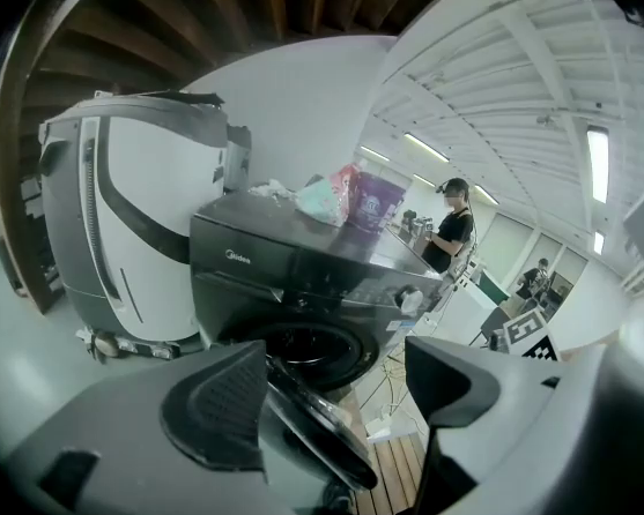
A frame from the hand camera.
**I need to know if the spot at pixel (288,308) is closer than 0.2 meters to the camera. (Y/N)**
N.

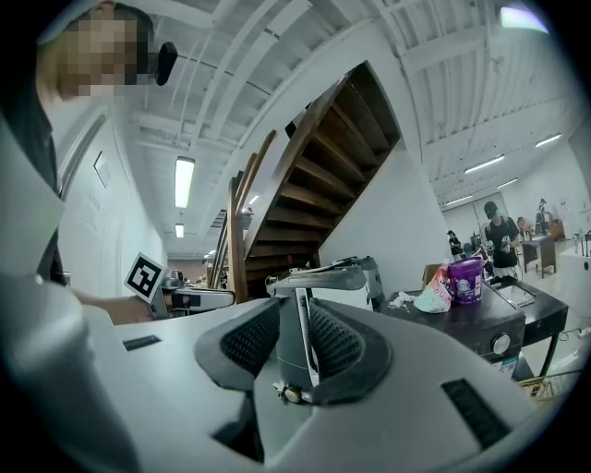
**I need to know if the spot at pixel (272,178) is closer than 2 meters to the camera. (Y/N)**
Y.

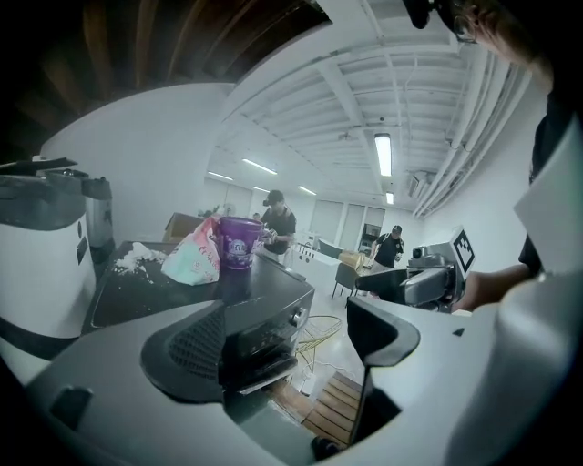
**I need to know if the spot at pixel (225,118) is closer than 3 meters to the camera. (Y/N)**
Y.

